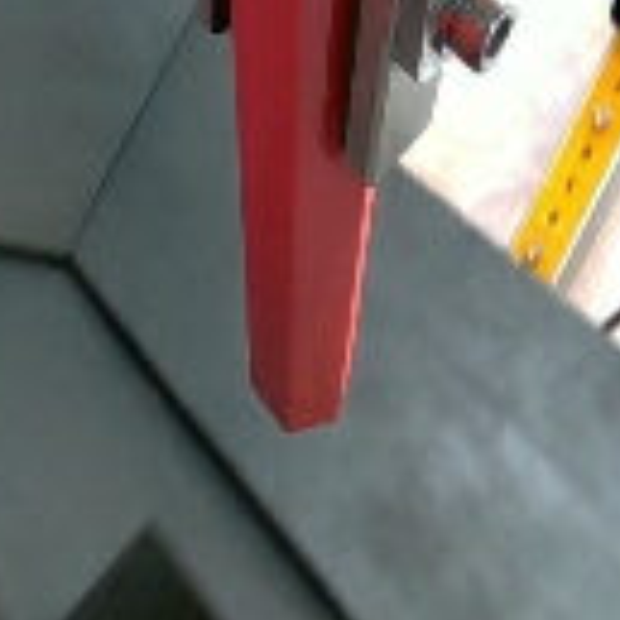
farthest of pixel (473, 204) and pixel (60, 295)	pixel (473, 204)
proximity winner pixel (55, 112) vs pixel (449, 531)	pixel (449, 531)
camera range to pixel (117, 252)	469 millimetres
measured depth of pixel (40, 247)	450 millimetres
